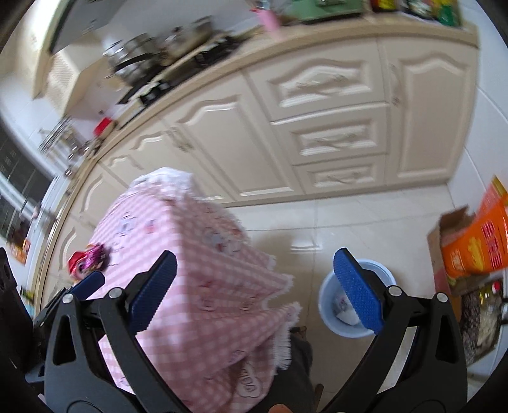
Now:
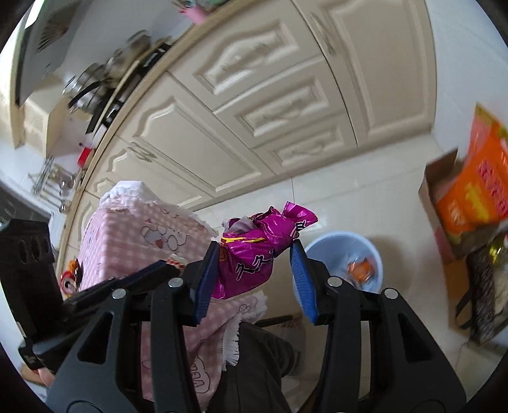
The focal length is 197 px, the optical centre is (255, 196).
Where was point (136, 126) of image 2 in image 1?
[184, 112]
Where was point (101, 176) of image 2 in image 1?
[122, 152]
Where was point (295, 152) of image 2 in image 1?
[330, 178]
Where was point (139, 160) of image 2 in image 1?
[173, 147]
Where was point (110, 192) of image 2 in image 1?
[149, 176]
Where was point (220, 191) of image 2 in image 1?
[245, 196]
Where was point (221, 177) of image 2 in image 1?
[251, 184]
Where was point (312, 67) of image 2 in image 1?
[374, 109]
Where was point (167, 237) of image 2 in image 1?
[226, 241]
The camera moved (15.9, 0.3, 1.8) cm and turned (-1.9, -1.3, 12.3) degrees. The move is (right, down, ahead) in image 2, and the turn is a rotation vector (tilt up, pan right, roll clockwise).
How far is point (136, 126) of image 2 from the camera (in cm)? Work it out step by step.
Match in image 1: (184, 112)
Lens distortion: too large to triangulate
Depth ~ 63.7 cm
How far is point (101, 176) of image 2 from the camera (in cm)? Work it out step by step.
Match in image 1: (122, 152)
Lens distortion: too large to triangulate
Depth ~ 91.9 cm
